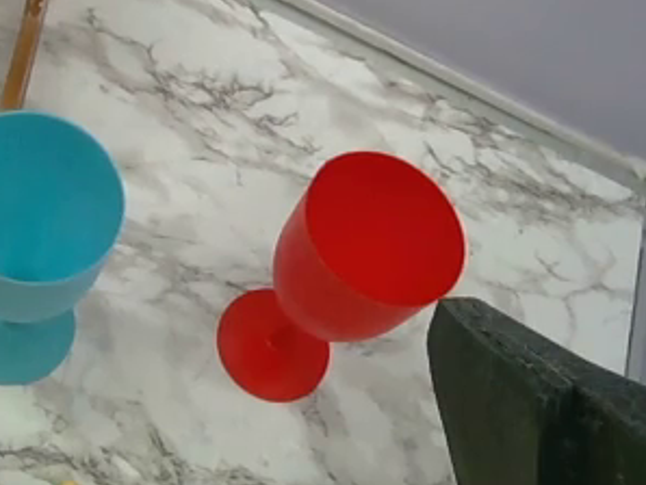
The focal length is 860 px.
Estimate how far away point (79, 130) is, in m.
0.39
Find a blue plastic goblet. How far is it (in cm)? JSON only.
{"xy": [27, 187], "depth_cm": 41.3}
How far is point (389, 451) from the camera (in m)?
0.53
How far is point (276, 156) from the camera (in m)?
0.61
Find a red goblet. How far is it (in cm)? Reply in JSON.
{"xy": [369, 252], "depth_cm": 43.4}
